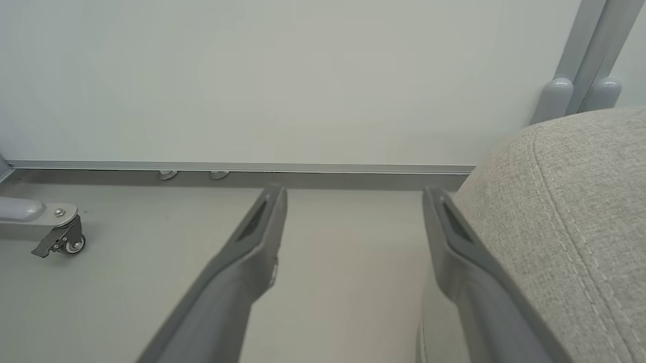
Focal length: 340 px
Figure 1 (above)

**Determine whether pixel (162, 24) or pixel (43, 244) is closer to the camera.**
pixel (162, 24)

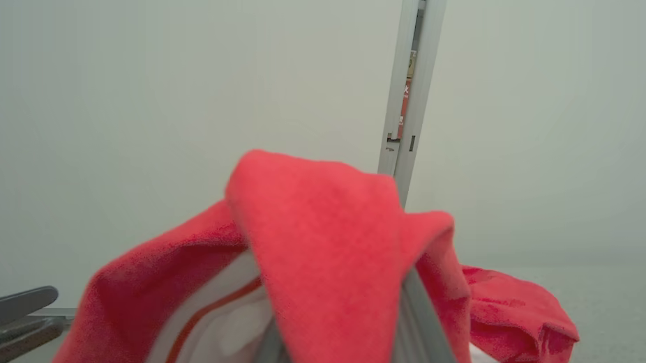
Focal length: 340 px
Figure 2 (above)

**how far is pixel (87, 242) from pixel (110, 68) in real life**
~0.348 m

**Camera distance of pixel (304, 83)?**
~0.636 m

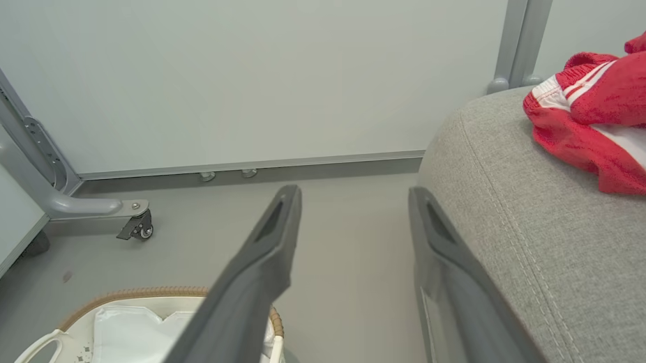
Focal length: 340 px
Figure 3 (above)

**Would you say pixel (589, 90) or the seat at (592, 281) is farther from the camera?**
pixel (589, 90)

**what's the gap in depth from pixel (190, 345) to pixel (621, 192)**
~0.155 m

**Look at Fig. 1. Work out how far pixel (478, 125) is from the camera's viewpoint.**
~0.497 m

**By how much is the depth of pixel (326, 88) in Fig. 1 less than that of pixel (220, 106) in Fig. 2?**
0.148 m

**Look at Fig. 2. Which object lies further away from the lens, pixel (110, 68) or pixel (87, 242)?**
pixel (87, 242)

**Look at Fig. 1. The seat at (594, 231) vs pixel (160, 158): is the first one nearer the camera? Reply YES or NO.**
YES

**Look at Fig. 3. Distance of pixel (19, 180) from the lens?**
~0.662 m

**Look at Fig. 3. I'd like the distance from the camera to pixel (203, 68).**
~0.645 m

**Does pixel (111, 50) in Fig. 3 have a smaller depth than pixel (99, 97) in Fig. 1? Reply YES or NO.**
NO

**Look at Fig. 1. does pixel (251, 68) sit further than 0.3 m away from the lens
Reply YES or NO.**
YES

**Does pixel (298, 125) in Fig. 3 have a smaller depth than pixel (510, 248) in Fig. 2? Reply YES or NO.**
YES

